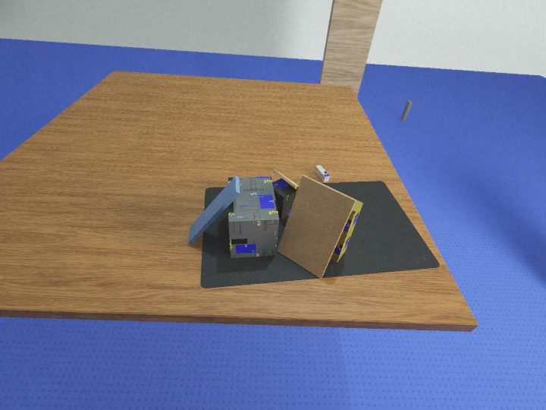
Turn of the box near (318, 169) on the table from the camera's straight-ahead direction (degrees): 25
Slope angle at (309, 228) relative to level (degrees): 70
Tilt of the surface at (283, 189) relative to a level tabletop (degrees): 0
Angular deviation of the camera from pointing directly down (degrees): 47
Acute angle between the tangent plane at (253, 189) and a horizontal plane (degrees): 0
